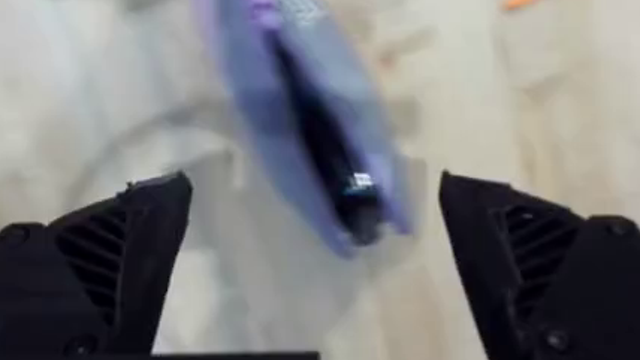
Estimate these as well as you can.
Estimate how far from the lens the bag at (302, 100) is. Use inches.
12.0 inches
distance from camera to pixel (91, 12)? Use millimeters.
365 millimeters
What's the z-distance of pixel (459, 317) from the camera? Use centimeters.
44.3 centimeters
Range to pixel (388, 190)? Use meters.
0.316 meters
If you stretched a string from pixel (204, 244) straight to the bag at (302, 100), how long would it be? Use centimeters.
15.5 centimeters
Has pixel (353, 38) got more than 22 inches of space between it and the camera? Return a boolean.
false
